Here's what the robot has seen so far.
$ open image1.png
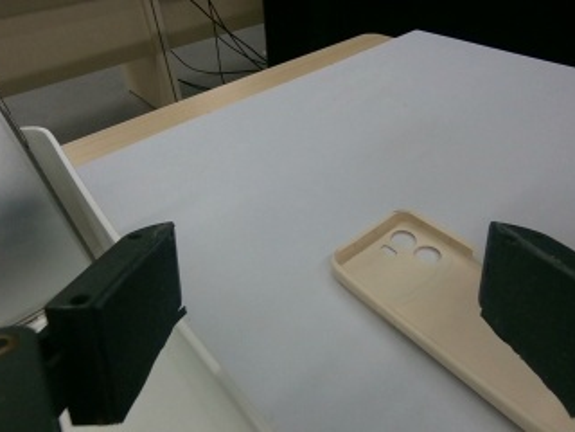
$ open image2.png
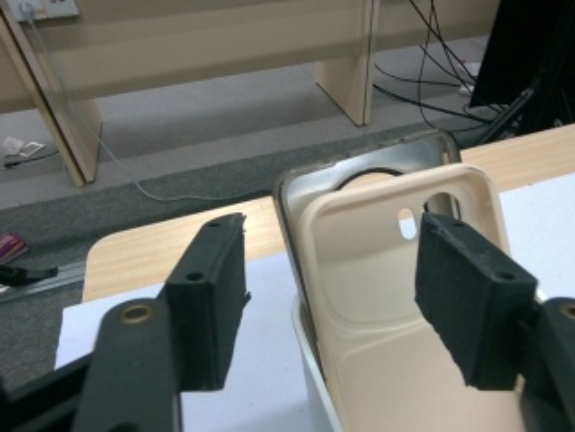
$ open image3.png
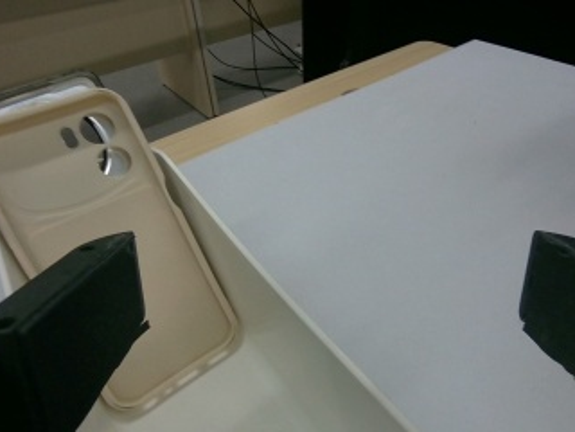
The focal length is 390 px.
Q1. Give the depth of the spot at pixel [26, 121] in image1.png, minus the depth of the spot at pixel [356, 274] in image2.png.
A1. 1.788 m

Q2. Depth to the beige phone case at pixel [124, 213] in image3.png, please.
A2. 0.226 m

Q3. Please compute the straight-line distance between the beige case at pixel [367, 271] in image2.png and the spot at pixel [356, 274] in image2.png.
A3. 0.005 m

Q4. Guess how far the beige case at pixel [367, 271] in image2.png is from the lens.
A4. 0.149 m

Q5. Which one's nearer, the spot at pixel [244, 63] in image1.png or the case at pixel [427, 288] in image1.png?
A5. the case at pixel [427, 288] in image1.png

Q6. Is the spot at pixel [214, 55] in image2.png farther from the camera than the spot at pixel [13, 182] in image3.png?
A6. yes

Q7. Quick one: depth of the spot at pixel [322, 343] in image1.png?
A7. 0.225 m

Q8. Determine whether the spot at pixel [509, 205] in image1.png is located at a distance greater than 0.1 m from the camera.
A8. yes

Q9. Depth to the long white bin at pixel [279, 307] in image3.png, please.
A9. 0.164 m

